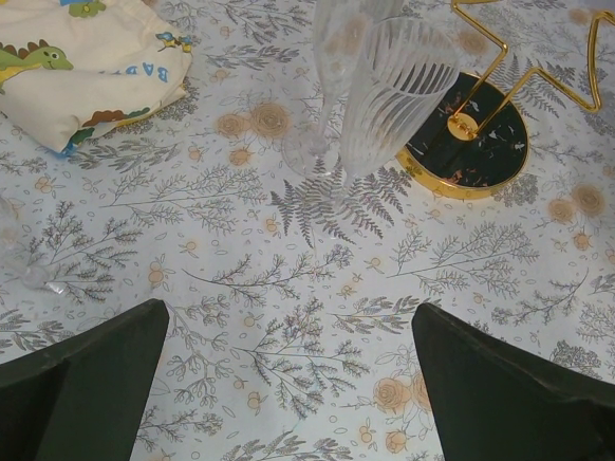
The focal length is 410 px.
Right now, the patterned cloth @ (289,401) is 0.225 metres from the gripper tips.
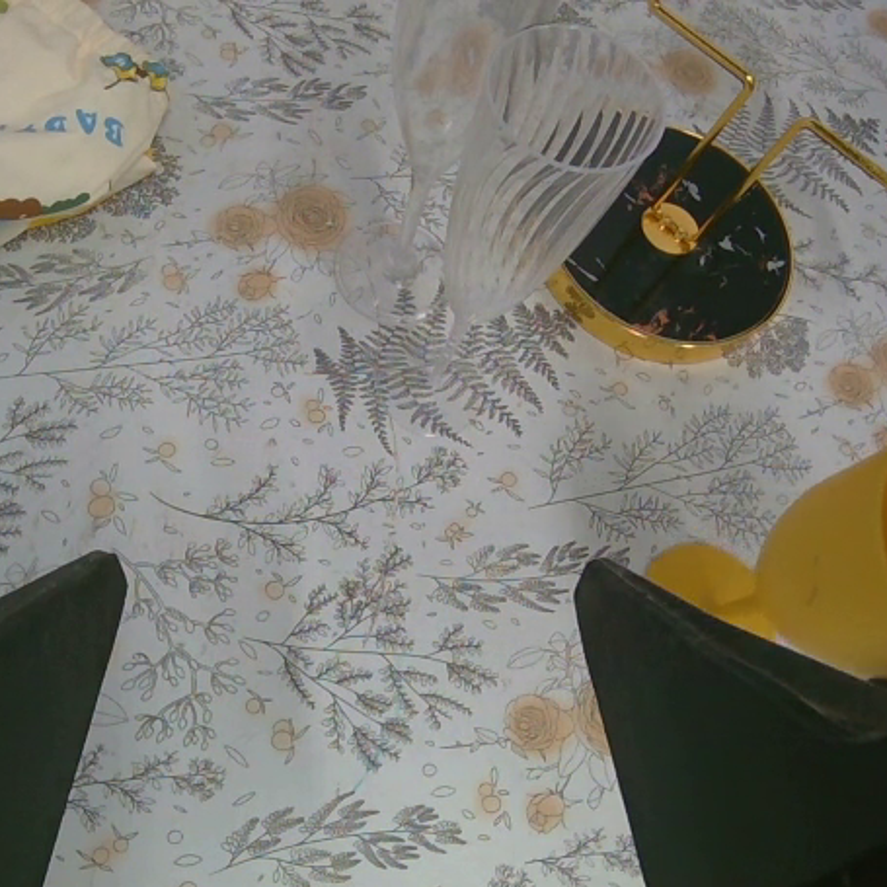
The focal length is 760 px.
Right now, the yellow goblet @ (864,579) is 0.181 metres from the gripper tips.
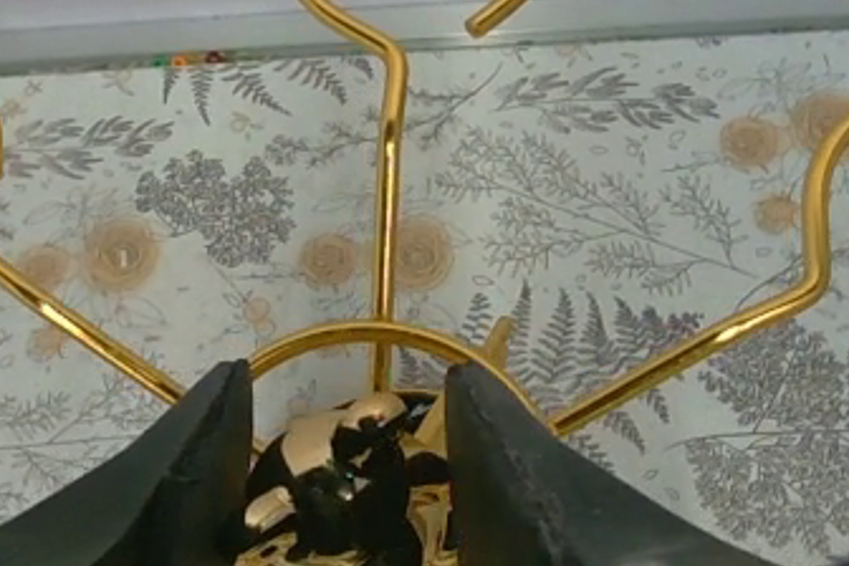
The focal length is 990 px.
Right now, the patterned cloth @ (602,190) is 0.361 metres from the gripper tips.
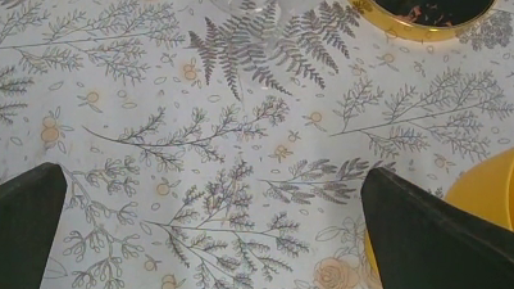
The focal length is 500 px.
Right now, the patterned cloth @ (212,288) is 0.226 metres from the gripper tips.
